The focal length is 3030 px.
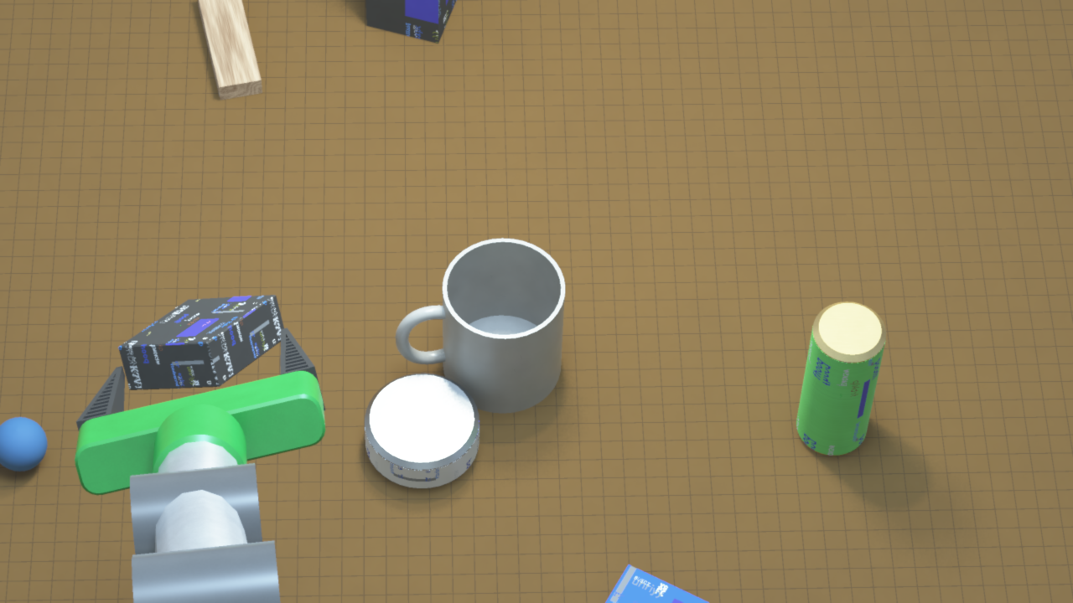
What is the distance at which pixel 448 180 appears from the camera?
2.407 metres

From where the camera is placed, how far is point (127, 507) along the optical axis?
2.228 metres

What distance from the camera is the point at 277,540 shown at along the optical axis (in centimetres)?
221.4

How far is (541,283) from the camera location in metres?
2.274

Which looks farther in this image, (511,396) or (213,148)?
(213,148)

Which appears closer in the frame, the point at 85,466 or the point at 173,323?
the point at 85,466

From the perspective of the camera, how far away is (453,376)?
7.462ft

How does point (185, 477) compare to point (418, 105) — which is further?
point (418, 105)

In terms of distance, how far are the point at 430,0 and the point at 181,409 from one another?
2.751 feet

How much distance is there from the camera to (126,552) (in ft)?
7.237

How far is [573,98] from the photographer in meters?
2.458

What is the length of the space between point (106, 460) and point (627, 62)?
2.966ft

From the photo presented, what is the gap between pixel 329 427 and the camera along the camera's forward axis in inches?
89.43

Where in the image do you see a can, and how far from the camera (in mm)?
(422, 430), 2230 mm

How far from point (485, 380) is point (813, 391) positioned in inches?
9.58

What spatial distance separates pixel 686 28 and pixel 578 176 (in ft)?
0.588

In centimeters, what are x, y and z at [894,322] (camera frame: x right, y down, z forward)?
(27.6, 1.7, 233.8)

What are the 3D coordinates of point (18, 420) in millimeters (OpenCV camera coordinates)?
(-381, 88, 2224)
